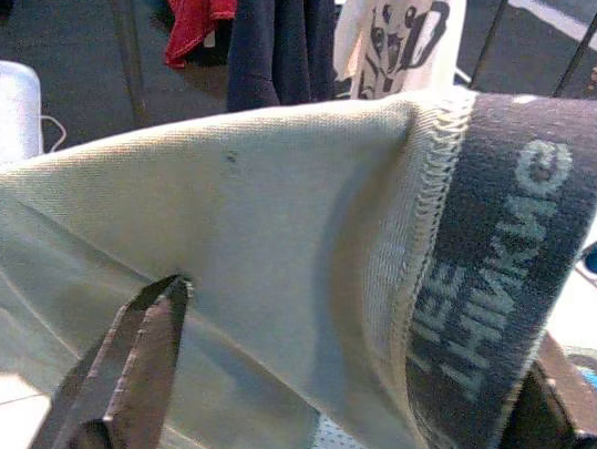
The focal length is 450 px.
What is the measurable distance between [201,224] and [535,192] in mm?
64

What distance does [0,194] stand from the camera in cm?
10.0

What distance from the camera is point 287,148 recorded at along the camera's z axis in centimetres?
8.1

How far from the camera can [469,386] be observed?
0.075m

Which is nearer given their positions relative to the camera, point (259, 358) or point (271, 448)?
point (259, 358)

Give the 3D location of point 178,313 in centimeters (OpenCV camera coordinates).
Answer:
(-2.7, 2.0, 10.0)

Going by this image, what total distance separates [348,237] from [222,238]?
29 mm

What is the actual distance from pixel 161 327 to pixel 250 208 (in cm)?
2.9

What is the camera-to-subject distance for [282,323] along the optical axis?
0.107 meters

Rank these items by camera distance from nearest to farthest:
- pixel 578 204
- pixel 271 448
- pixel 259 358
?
pixel 578 204, pixel 259 358, pixel 271 448

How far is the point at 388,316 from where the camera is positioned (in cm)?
8.8

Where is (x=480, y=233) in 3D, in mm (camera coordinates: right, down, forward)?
(28, 1, 70)

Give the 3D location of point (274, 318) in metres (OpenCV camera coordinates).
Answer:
(-0.006, 0.023, 0.108)

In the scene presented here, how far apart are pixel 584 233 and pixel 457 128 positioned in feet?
0.078

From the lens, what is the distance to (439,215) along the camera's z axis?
0.236 ft

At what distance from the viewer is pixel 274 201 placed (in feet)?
0.290

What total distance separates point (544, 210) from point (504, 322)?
18 millimetres

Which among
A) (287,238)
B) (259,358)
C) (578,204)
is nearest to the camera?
(578,204)

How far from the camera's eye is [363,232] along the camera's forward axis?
0.082 m

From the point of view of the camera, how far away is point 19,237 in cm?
10.5

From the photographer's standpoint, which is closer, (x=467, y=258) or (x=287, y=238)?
(x=467, y=258)

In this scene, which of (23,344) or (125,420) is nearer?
(125,420)

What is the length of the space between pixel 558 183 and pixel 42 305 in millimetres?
119
